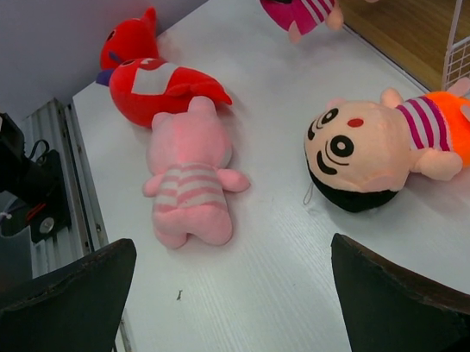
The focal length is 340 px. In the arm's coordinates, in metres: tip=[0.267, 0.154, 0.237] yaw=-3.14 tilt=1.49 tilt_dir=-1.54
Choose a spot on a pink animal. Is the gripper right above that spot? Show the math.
Pink animal: at (189, 149)
Going straight down, the gripper lands at: (317, 345)
Gap right in the picture ≈ -0.115 m
Gap up in the picture ≈ 0.217 m
Picture right, in the arm's axes = (cos(yaw), sin(yaw)) = (cos(-3.14), sin(-3.14)) = (-1.000, -0.002)
Picture up, in the arm's axes = (-sin(yaw), cos(yaw)) = (0.002, -1.000)
Move = gap right × picture right + gap up × picture up = -0.115 × (-1.000, -0.002) + 0.217 × (0.002, -1.000) = (0.115, -0.217) m
Goal = tip + move = (0.267, 0.154) + (0.115, -0.217) = (0.382, -0.063) m
Distance to move = √(0.115² + (-0.217)²) = 0.246 m
Lined up (within 0.02 m)? 0.246 ≥ 0.02, so no
